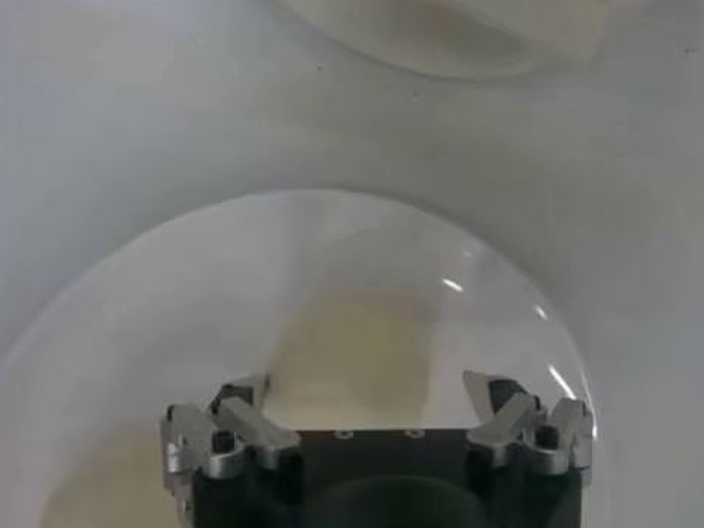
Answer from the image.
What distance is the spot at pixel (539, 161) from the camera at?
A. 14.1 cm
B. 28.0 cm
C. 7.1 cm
B
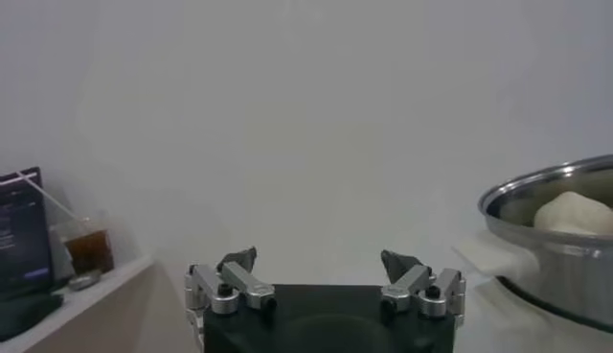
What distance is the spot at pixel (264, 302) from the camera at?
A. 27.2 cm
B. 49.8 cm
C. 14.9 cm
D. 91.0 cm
C
